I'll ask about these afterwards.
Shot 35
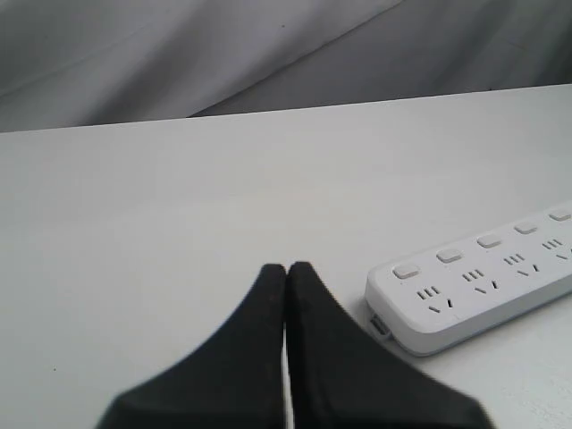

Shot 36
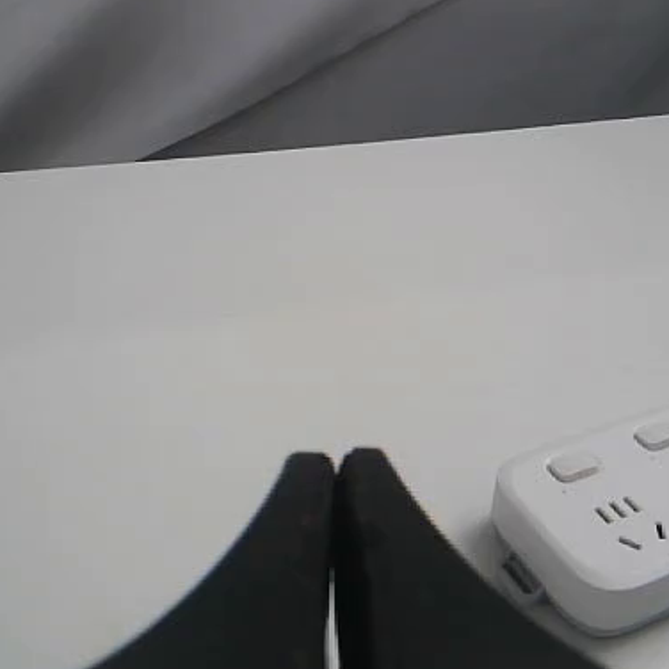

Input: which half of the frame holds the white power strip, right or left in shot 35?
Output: Right
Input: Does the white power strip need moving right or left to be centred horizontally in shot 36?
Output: Left
